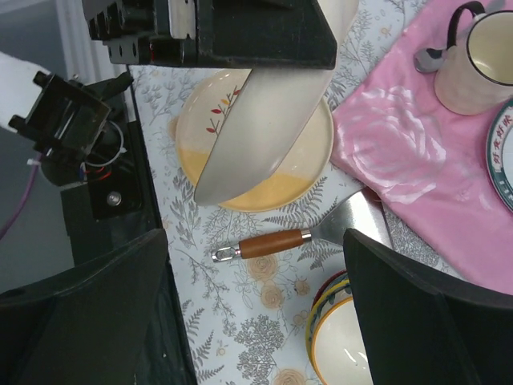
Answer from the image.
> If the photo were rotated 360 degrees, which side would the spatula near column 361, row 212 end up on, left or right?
right
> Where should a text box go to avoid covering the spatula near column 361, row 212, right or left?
left
